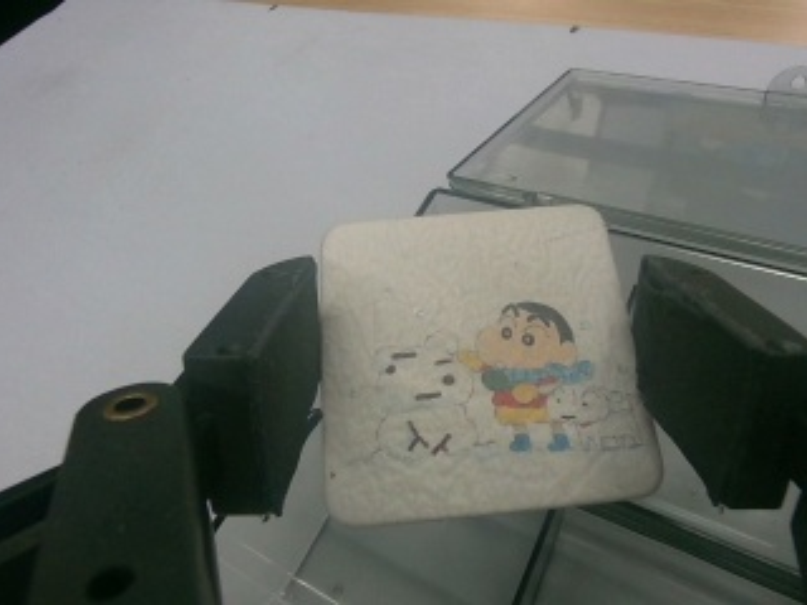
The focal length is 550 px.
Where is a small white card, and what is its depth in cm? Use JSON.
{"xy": [487, 422], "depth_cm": 8.6}
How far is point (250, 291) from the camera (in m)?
0.085
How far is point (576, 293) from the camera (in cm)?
9.4
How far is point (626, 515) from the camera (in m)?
0.136
